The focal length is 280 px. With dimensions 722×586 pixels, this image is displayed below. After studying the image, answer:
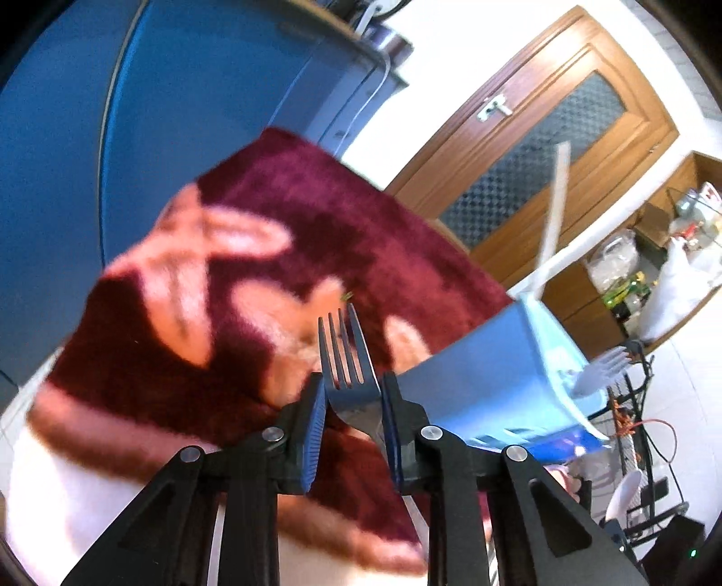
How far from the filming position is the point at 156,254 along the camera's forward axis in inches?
5.13

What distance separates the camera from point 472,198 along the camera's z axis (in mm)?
1215

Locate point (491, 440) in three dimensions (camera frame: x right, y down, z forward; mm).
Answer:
(69, 67, 118)

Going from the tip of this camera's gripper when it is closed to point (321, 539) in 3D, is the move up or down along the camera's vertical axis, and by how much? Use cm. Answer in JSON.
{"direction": "down", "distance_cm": 7.6}

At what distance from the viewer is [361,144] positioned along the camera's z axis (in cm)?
126.4

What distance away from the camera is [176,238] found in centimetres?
13.9

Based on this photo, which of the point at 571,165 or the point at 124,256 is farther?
the point at 571,165

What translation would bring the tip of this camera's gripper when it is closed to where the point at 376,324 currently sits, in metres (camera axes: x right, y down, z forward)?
(0.016, -0.023, 0.074)

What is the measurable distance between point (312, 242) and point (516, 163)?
130.3cm

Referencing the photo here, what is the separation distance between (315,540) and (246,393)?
84 millimetres

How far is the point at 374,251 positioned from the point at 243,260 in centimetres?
13.2

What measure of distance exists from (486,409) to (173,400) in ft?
0.463

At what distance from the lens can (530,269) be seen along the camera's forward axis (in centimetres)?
128.1

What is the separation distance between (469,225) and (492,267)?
0.265 m

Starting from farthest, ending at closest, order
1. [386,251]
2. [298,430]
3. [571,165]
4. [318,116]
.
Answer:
[571,165] → [318,116] → [386,251] → [298,430]

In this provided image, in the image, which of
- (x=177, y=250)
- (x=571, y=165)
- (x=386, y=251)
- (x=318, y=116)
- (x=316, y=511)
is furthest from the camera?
(x=571, y=165)

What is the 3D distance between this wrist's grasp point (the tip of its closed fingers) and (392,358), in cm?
7.2

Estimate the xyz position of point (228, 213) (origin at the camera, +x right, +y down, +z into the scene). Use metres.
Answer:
(-0.089, -0.066, 0.173)

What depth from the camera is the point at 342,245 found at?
23.2 cm

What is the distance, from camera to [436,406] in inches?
5.50

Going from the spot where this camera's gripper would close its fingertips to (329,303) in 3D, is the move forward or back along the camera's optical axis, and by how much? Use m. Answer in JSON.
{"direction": "forward", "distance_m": 0.056}

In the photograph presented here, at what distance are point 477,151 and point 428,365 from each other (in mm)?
1302

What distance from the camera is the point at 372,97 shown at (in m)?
0.931

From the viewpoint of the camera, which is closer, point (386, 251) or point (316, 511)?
point (316, 511)

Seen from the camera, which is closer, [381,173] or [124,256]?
[124,256]

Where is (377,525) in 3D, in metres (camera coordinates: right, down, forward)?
(0.012, 0.117, 0.117)

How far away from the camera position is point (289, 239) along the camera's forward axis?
0.643 feet
